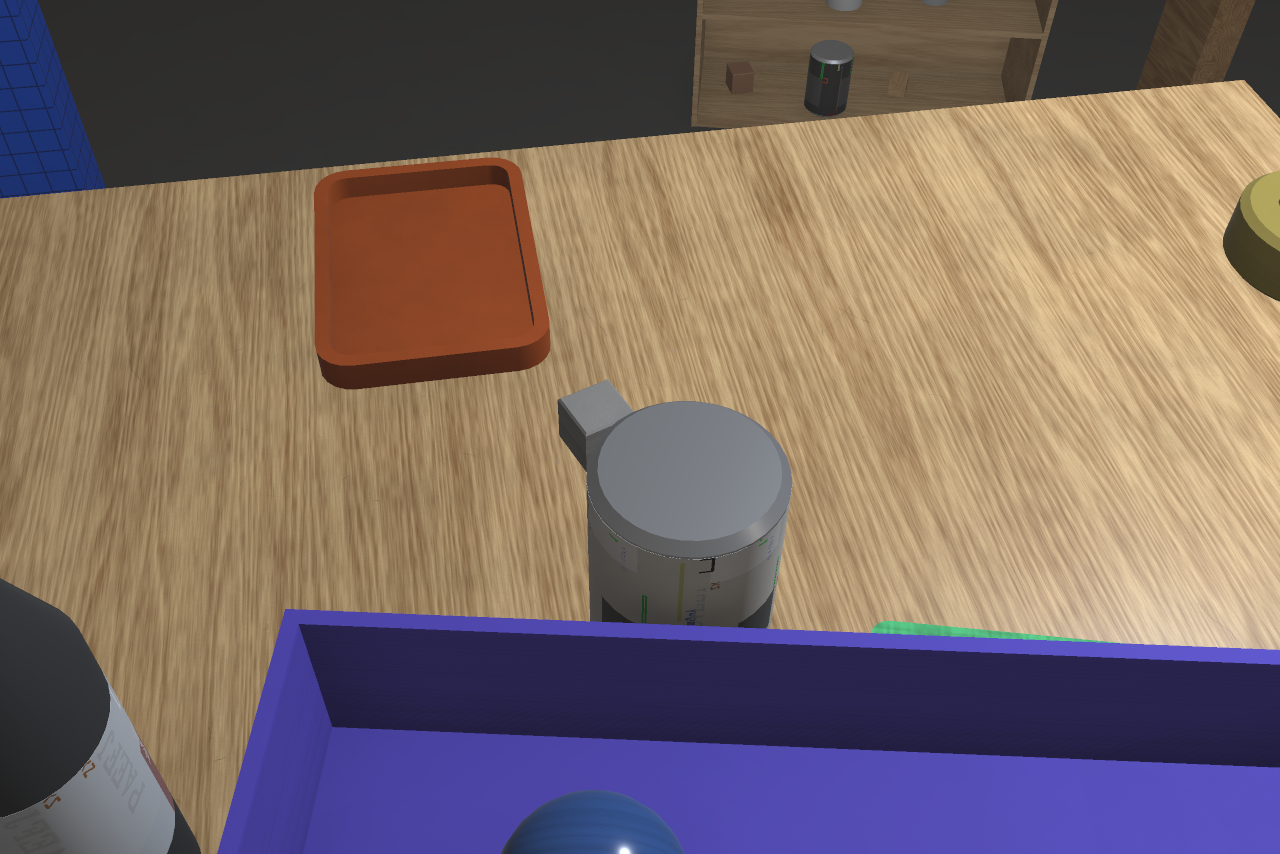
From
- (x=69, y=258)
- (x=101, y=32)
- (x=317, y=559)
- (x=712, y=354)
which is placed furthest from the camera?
(x=101, y=32)

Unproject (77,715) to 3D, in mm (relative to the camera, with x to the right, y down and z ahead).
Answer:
(-158, 81, 354)

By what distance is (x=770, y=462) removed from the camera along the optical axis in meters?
0.452

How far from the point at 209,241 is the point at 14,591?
0.396 metres

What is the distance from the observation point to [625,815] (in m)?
0.408

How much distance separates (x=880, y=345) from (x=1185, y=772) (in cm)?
25.8

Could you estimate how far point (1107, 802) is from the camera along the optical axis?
18.85 inches

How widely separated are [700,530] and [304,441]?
25.2 cm

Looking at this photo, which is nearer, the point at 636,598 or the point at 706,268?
the point at 636,598

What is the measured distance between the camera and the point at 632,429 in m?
0.462

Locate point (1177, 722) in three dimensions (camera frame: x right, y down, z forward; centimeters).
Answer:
(20.0, 11.0, 46.8)

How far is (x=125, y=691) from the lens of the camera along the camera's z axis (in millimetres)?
510

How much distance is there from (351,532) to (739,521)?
0.212 meters

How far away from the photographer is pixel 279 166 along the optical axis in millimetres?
2081

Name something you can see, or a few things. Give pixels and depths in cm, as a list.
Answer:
- can (686, 518): 43.4 cm
- tray (426, 274): 68.4 cm

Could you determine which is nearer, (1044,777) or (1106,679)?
(1106,679)

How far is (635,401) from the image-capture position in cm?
62.5

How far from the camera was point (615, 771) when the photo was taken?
485mm
